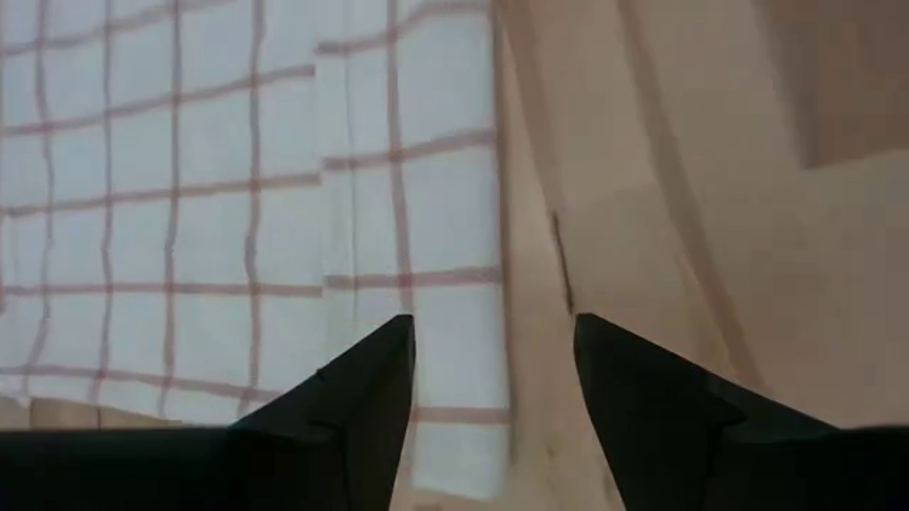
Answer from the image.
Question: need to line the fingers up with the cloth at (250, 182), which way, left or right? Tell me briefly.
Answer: The cloth? left.

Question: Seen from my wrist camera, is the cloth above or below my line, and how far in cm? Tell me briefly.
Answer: Moving 0.7 centimeters up aligns it.

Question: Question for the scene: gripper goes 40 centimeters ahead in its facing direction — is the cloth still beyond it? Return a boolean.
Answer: false

